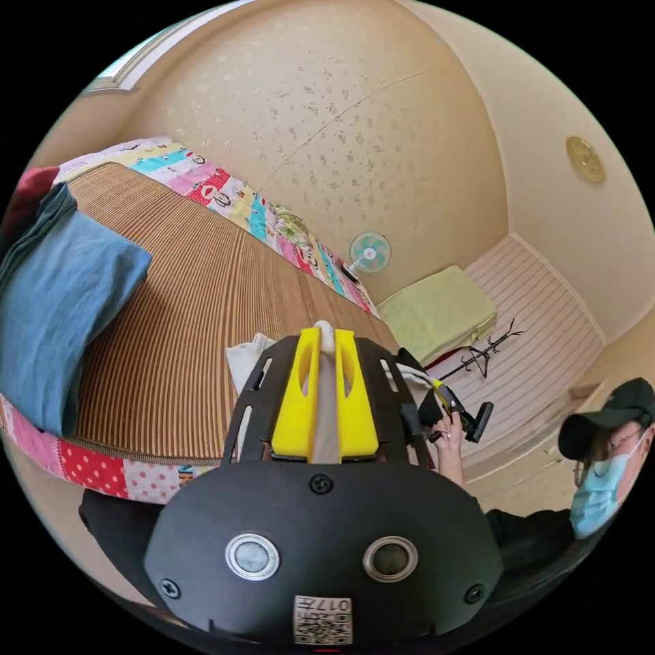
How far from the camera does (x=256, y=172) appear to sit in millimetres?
1087

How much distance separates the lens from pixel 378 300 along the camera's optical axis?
261.3 cm

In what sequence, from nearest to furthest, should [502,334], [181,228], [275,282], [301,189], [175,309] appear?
[175,309] < [181,228] < [275,282] < [301,189] < [502,334]

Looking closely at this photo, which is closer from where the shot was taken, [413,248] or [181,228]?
[181,228]

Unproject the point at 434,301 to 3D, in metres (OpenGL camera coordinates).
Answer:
(1.364, 0.427, -2.284)

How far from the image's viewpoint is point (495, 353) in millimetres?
1976

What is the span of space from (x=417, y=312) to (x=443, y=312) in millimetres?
331

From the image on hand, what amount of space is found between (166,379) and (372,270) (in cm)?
174.8

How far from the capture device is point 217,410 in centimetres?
29.8

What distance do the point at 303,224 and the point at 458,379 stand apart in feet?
8.504

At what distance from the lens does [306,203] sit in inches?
55.09

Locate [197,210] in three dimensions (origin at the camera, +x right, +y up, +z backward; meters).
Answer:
(-0.529, 0.492, -0.562)

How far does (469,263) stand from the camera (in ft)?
7.857

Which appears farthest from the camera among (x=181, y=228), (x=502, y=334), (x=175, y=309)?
(x=502, y=334)

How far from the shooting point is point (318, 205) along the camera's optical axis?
1.441 meters

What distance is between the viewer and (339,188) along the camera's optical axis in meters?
1.364

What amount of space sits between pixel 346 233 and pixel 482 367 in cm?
231.8

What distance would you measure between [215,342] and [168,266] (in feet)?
0.807

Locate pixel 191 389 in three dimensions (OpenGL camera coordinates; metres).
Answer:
(-0.246, -0.098, -0.281)

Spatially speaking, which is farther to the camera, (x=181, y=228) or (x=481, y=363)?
(x=481, y=363)

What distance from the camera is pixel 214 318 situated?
0.413m

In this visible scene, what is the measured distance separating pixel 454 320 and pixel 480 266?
1.174m

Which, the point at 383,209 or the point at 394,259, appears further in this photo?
the point at 394,259
